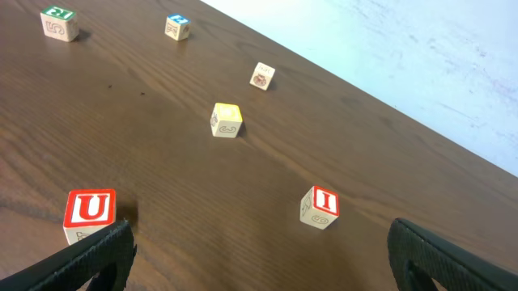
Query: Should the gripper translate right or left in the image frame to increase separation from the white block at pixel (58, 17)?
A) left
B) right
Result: B
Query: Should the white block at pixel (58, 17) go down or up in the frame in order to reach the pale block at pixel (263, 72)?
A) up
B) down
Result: B
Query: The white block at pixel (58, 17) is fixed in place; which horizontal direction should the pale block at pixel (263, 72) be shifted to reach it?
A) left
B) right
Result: A
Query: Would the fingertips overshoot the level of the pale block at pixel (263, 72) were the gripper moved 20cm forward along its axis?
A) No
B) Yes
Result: A
